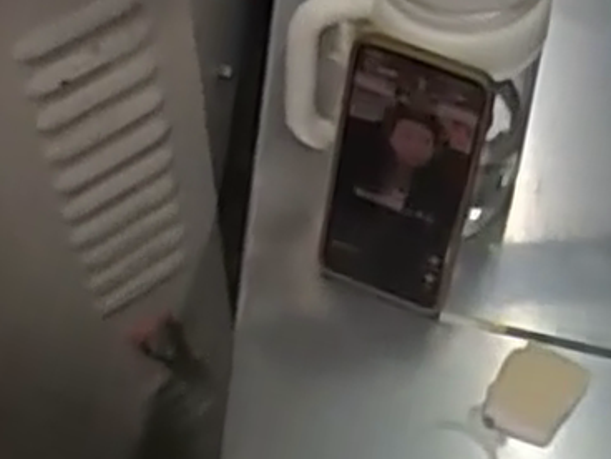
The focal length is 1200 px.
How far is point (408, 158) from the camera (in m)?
0.651
